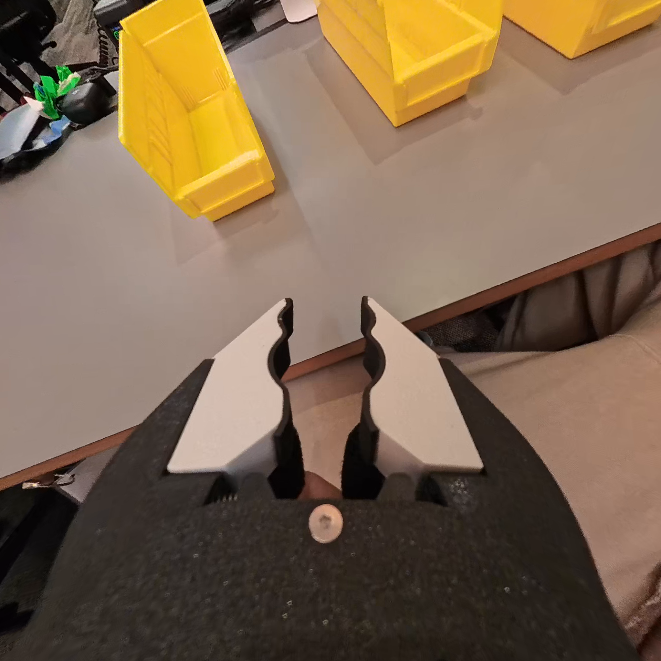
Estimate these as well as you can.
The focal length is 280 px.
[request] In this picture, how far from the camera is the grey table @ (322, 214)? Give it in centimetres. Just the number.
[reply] 27.8
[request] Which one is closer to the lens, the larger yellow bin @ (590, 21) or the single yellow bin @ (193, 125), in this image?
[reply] larger yellow bin
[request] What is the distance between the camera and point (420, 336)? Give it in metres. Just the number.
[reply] 0.257
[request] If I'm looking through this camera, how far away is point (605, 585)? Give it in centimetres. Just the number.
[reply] 15.6
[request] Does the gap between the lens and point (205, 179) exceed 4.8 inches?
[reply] Yes
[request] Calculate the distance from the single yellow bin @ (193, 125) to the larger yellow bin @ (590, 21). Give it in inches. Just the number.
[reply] 18.1
